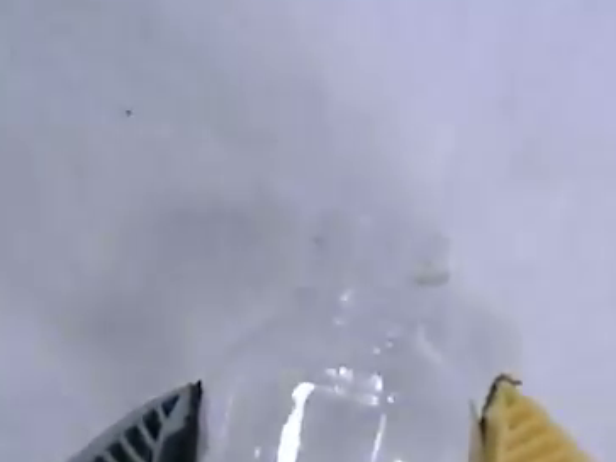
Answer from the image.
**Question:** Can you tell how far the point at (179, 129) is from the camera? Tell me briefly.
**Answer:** Somewhere near 5.1 inches.

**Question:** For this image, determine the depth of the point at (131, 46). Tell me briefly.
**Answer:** About 5.0 inches.

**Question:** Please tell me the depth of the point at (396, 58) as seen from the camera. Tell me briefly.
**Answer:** Roughly 5.2 inches from the viewpoint.

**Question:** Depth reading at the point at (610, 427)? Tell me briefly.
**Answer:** 5.5 inches or so.

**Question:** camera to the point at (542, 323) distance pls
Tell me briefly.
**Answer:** Somewhere near 5.4 inches.

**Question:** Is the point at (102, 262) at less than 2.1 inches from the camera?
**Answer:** no

